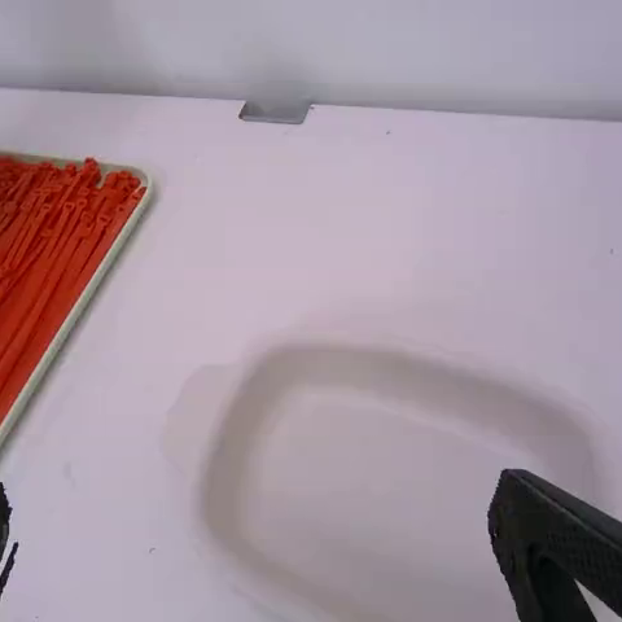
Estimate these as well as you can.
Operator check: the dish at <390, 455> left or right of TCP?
right
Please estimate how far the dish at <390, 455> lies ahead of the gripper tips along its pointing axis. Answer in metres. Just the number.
0.150
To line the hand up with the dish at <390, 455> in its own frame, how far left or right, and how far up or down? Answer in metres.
0.078 right; 0.120 down
